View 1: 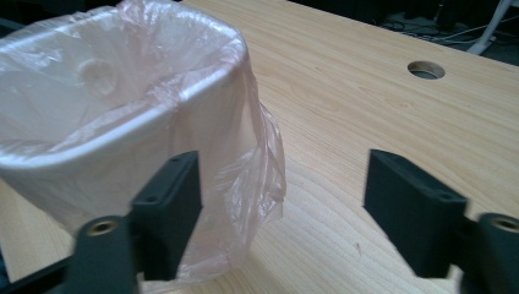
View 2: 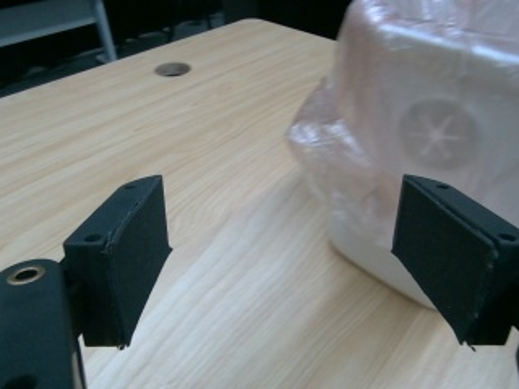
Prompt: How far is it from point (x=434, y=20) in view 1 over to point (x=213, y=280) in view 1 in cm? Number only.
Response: 230.7

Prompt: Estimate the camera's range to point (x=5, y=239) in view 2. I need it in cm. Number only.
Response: 25.9

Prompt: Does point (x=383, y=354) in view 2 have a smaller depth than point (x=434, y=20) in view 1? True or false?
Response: true

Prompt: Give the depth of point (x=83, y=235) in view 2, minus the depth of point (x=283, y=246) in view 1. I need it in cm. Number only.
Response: -15.2

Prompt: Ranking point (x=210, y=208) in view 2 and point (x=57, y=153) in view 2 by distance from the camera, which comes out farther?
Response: point (x=57, y=153) in view 2

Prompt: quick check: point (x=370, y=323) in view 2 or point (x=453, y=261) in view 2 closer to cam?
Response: point (x=453, y=261) in view 2

